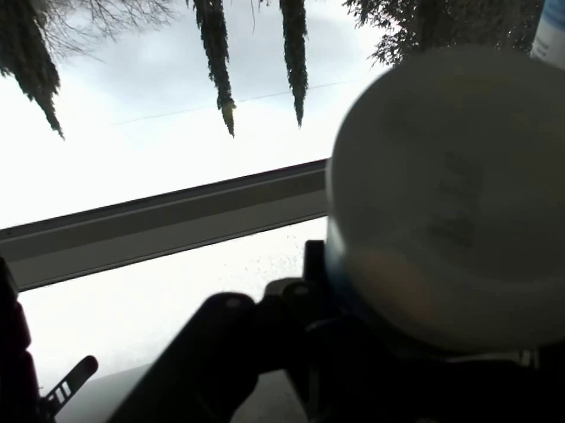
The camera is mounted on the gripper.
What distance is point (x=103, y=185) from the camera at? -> 51.3 centimeters
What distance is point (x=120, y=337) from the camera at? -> 51.2 centimeters
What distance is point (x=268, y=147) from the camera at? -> 52.8 centimeters
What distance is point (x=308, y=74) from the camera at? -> 49.2 centimeters
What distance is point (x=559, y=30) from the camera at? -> 17.5 centimeters
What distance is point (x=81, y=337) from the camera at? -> 50.9 centimeters
